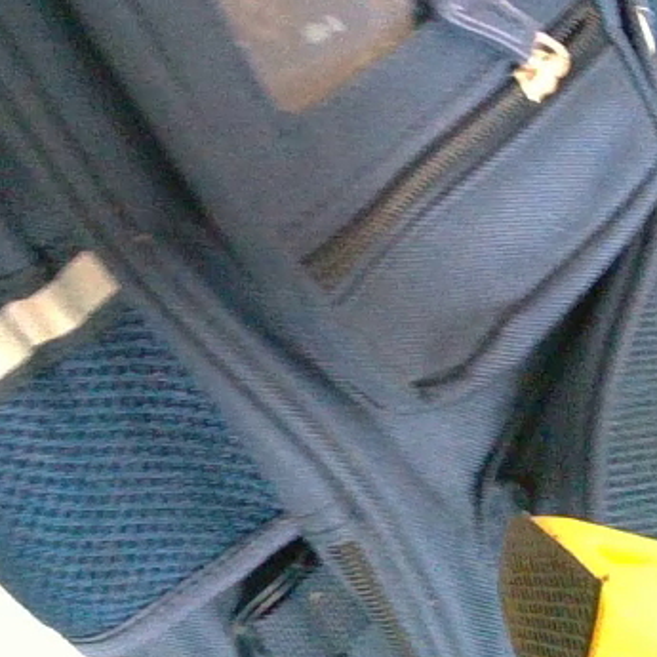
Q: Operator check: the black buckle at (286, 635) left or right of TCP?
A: right
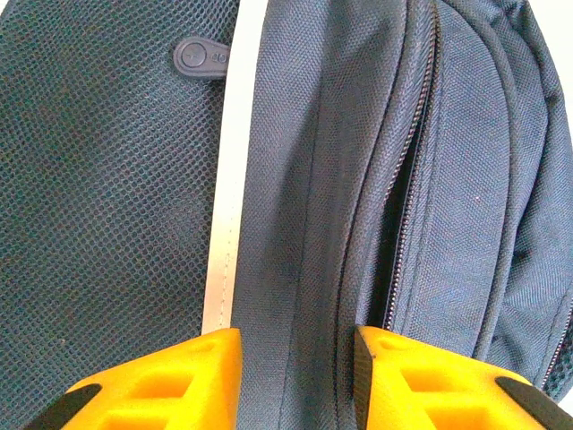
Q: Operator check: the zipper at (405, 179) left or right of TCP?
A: right
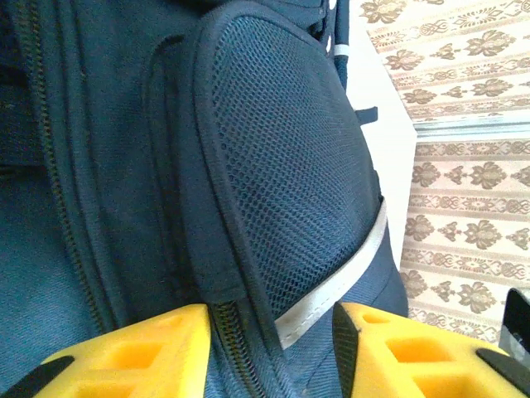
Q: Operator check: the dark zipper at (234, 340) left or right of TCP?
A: left
